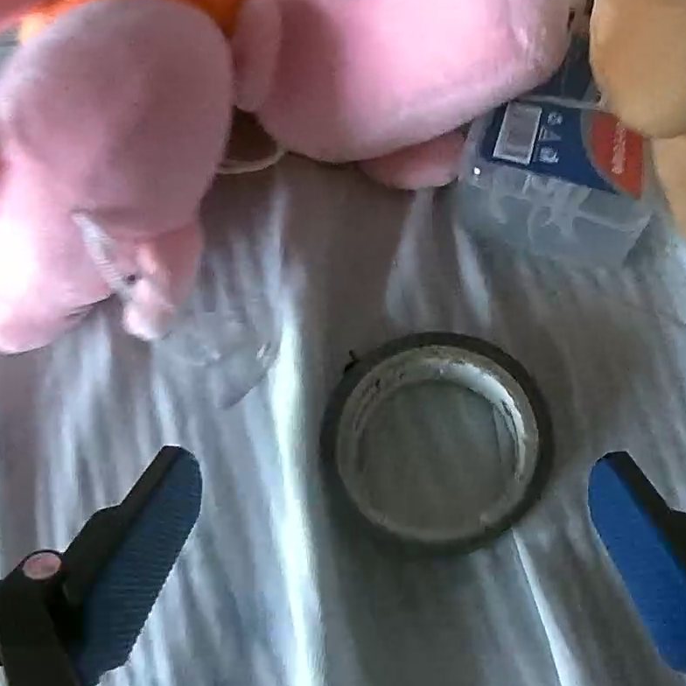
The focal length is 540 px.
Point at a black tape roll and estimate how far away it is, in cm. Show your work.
Position in the image: (432, 357)
Edge pixels: (349, 508), (526, 371)
Apparent span = sqrt((526 - 349)^2 + (508 - 371)^2) = 224 px
Actual span ≈ 5.4 cm
Distance from the camera = focal length * actual span / apparent span = 540 * 5.4 / 224 = 13.0 cm
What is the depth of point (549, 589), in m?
0.117
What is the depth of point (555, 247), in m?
0.156
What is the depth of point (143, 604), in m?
0.078
